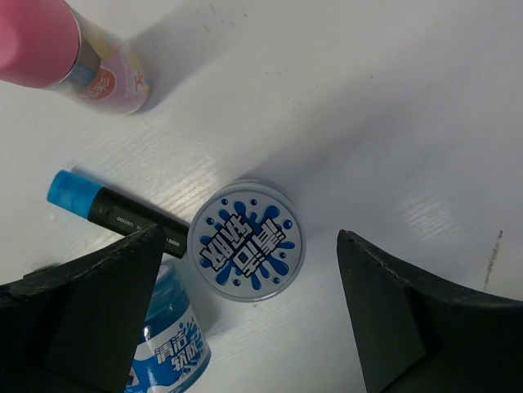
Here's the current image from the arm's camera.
how wide the upright tape roll is? -> 2.5 in
What's the length of the vector from the upright tape roll at (246, 241) to the blue-tipped marker at (106, 209)? -> 4.6 in
Where along the depth axis is the upright tape roll, counting from the camera? -> 6.6 in
